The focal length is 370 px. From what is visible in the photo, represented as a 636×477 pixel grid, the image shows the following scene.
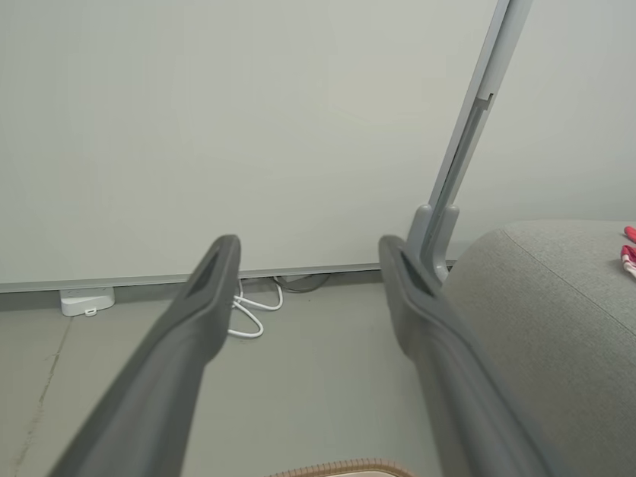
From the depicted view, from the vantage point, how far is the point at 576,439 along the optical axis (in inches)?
16.57

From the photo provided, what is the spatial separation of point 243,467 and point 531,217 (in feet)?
2.971

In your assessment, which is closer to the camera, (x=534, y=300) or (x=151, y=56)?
(x=534, y=300)

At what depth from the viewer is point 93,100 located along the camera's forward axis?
54.2cm

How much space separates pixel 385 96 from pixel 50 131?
0.554 meters

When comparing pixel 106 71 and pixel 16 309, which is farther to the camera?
pixel 16 309

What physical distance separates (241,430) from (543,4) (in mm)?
928

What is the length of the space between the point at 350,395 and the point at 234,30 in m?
0.639

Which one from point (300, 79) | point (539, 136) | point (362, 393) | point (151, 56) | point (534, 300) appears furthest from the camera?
point (539, 136)

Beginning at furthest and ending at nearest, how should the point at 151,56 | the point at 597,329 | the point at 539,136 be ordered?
1. the point at 539,136
2. the point at 151,56
3. the point at 597,329

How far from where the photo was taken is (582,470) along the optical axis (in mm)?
413

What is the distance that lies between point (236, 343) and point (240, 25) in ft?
1.834

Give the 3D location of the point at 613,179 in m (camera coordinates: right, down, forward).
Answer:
(0.834, -0.165, 1.011)

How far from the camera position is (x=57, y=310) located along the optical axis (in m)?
0.726

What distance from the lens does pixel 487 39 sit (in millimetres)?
678

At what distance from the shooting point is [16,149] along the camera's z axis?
546 millimetres

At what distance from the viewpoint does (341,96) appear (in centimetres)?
65.2

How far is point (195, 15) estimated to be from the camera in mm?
520

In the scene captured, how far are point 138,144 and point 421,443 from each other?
67.3 cm

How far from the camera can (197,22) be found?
20.69 inches

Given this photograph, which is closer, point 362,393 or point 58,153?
point 58,153

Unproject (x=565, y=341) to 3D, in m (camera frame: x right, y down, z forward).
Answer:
(0.298, 0.124, 0.443)

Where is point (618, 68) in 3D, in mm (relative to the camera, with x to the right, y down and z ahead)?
(684, -386, 796)
